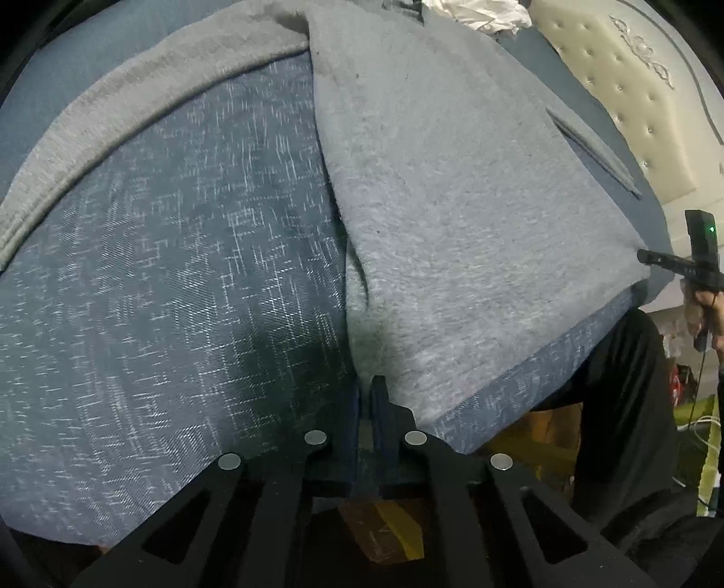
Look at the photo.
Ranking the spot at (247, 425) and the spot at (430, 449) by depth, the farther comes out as the spot at (247, 425).
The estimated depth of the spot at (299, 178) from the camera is 17.4 centimetres.
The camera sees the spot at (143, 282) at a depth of 13.3 centimetres.
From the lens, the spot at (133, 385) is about 11.9 centimetres away.
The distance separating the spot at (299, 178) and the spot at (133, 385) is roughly 17.3 centimetres.
